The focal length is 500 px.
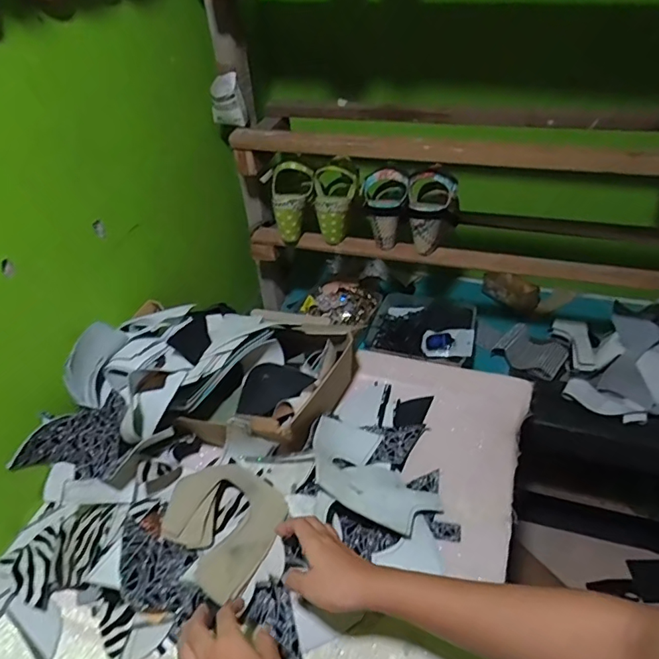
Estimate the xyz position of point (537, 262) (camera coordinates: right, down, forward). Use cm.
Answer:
(35.5, -11.4, 85.6)

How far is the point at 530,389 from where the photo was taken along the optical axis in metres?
0.793

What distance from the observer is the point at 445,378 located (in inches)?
32.19

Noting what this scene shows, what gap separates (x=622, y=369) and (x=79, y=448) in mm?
922

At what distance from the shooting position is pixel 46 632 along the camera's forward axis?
57.0cm

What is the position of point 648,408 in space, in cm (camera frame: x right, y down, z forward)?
(57.3, 14.2, 90.0)

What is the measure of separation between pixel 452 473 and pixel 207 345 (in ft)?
1.260

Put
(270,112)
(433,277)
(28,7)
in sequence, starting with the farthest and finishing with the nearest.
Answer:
1. (433,277)
2. (270,112)
3. (28,7)

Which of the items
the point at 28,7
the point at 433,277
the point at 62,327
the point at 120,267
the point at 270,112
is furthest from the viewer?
the point at 433,277

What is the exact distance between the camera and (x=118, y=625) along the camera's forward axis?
56.3 centimetres

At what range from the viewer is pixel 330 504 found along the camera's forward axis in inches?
22.85

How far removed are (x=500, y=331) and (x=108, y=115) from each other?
2.739 feet

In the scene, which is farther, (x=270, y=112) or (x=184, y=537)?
(x=270, y=112)

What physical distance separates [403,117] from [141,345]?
63.0 cm

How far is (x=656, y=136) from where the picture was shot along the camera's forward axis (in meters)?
0.833

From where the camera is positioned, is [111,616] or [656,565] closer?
[111,616]

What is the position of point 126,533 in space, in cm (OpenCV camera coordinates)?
(-24.5, 24.5, 60.3)

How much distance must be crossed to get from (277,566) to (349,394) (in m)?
0.299

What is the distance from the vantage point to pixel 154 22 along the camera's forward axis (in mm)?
760

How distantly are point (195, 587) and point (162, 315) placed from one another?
371mm

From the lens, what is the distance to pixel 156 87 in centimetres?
80.0

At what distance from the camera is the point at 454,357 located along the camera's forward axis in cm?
95.3
